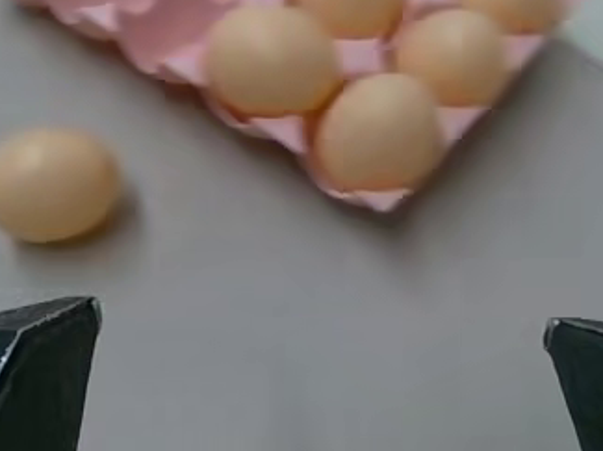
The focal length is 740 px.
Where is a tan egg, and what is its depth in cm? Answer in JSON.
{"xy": [377, 143], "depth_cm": 24.1}
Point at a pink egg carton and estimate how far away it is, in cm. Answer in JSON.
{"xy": [154, 0], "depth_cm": 29.7}
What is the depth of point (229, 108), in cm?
26.5
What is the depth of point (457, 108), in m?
0.257
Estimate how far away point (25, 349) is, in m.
0.071
